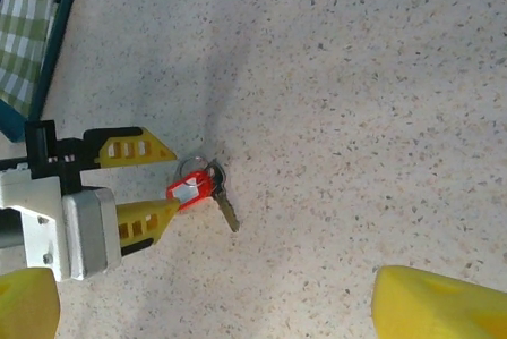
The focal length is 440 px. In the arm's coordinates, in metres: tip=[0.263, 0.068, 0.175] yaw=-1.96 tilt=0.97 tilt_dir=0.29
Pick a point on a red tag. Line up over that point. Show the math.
Red tag: pixel (190, 188)
Spot straight below the gripper: (449, 254)
Offset right in the picture ≈ -0.164 m
Offset up in the picture ≈ 0.043 m
Picture right, in the arm's axes = (cos(yaw), sin(yaw)) = (cos(-1.96), sin(-1.96)) = (-0.379, -0.925)
Picture up, in the arm's axes = (-sin(yaw), cos(yaw)) = (0.925, -0.379)
Move = offset right × picture right + offset up × picture up = -0.164 × (-0.379, -0.925) + 0.043 × (0.925, -0.379) = (0.102, 0.135) m
Target = tip + move = (0.263, 0.068) + (0.102, 0.135) = (0.365, 0.203) m
Distance to move = √(0.102² + 0.135²) = 0.169 m
Already lined up (within 0.02 m)? 0.169 ≥ 0.02, so no
